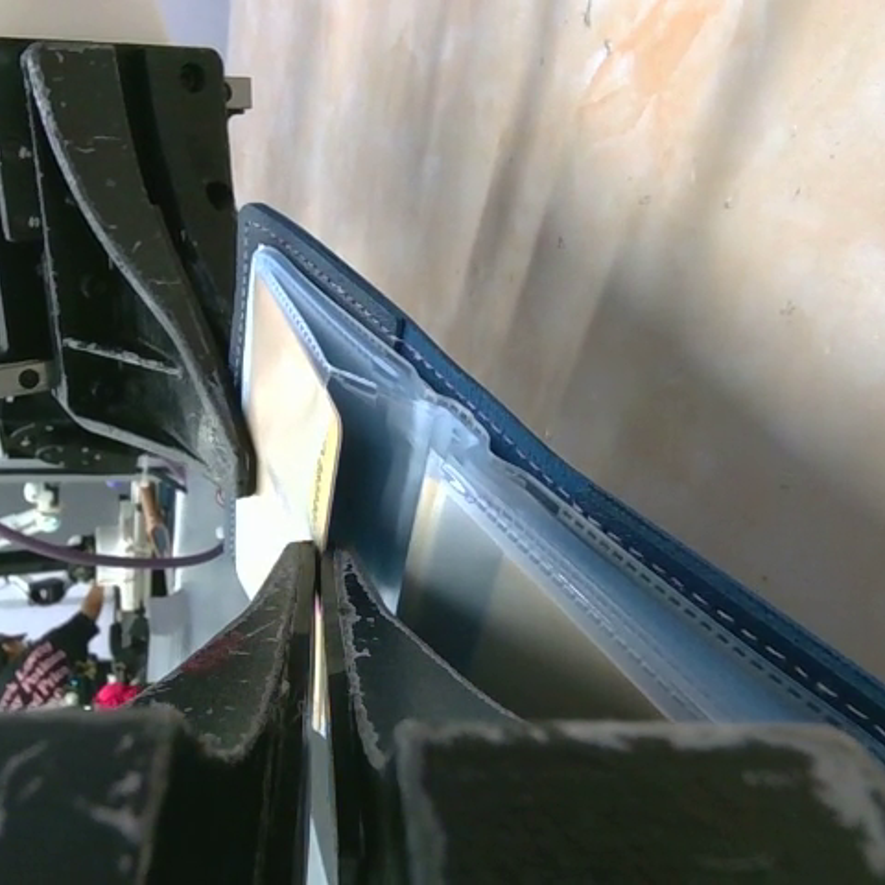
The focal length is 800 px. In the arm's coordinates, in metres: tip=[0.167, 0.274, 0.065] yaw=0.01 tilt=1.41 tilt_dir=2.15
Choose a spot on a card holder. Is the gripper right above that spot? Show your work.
Card holder: at (594, 535)
Spot straight below the gripper: (582, 556)
Offset right in the picture: about 0.049 m
Offset up in the picture: about 0.005 m
Picture right, in the arm's axes = (cos(yaw), sin(yaw)) = (cos(0.01), sin(0.01)) = (1.000, 0.010)
Picture up, in the arm's axes = (-sin(yaw), cos(yaw)) = (-0.010, 1.000)
Move = offset right * picture right + offset up * picture up = 0.049 * (1.000, 0.010) + 0.005 * (-0.010, 1.000) = (0.049, 0.005) m
Target = tip + move = (0.167, 0.274) + (0.049, 0.005) = (0.216, 0.279) m
Distance to move = sqrt(0.049^2 + 0.005^2) = 0.049 m
Lined up (within 0.02 m)? 0.049 >= 0.02, so no
